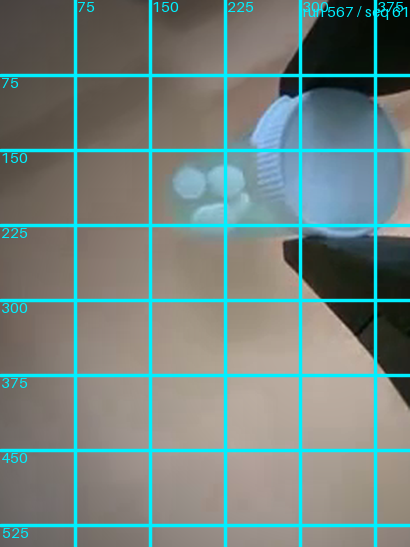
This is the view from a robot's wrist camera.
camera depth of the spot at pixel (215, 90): 31.7 cm.
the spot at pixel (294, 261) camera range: 10.0 cm.
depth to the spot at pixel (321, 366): 16.3 cm.
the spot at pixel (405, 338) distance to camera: 6.2 cm.
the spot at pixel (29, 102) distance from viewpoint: 15.2 cm.
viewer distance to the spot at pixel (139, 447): 15.2 cm.
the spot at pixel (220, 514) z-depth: 15.5 cm.
